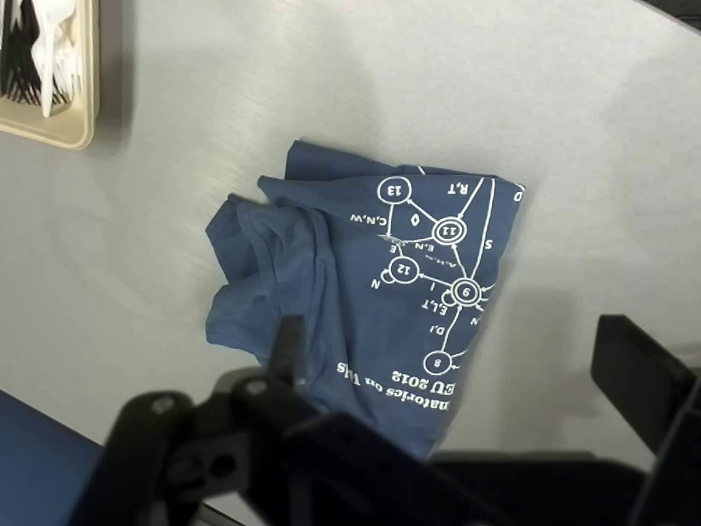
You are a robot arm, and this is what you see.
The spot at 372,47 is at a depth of 444 mm.
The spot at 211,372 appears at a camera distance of 647 mm.
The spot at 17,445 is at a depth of 768 mm.
